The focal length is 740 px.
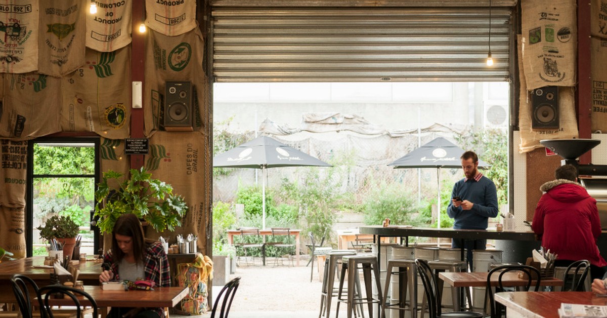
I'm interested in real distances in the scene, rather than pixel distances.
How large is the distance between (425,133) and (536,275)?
437 inches

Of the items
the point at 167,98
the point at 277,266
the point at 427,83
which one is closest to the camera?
the point at 167,98

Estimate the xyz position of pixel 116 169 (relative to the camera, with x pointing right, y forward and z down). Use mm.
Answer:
(-2171, 8547, 126)

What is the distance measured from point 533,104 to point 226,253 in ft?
19.9

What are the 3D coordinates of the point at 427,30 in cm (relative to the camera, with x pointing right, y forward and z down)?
(151, 900, -157)

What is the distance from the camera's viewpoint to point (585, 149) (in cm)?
748

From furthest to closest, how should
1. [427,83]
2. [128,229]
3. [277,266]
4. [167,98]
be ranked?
1. [427,83]
2. [277,266]
3. [167,98]
4. [128,229]

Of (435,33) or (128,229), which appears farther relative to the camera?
(435,33)

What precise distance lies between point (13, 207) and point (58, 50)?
6.18 feet

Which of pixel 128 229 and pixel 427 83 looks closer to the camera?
pixel 128 229

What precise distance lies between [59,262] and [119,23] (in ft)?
13.3

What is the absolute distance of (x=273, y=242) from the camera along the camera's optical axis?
13.7m

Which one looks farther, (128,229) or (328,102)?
(328,102)

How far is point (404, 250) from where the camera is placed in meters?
6.78

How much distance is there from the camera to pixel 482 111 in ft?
54.5

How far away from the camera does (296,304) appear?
9328 millimetres

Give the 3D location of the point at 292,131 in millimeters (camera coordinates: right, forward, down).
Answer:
(-245, 15859, -594)

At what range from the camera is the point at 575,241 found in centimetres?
559

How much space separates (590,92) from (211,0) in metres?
4.62

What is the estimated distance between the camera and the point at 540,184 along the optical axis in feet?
28.7

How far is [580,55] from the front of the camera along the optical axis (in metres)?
8.66

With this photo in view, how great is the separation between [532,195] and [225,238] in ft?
24.1

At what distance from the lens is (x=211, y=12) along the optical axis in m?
8.90
